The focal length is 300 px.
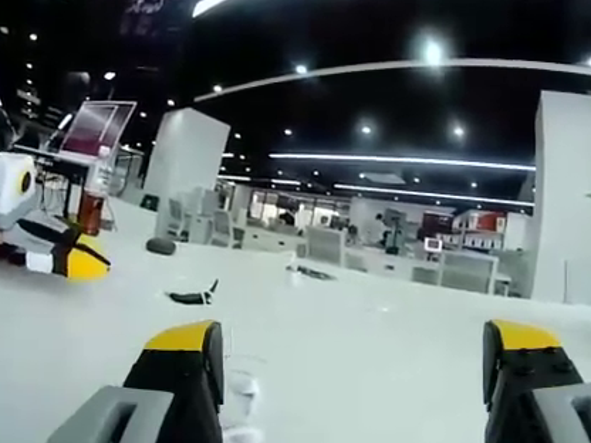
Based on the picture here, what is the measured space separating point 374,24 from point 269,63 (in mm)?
1538

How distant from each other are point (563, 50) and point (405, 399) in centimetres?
316.6

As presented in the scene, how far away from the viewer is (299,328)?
1.300 ft

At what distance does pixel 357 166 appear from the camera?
498.7 cm

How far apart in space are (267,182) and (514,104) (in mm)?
4446

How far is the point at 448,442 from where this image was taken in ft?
0.497

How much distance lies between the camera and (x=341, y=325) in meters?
0.439

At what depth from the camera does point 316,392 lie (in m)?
0.235

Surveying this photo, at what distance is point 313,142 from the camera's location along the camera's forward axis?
17.078ft

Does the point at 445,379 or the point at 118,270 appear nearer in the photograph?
the point at 445,379

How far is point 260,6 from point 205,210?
2821 millimetres

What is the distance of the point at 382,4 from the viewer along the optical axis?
209.4cm

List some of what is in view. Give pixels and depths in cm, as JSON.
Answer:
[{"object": "earbud", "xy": [242, 395], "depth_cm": 20.8}]

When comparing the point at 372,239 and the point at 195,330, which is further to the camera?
the point at 372,239

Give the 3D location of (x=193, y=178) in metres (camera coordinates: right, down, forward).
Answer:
(-1.759, -0.702, 4.876)

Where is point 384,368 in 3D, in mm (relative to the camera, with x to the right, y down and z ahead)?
(94, 171, 301)

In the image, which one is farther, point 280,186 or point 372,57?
point 280,186

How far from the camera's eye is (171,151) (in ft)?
15.317
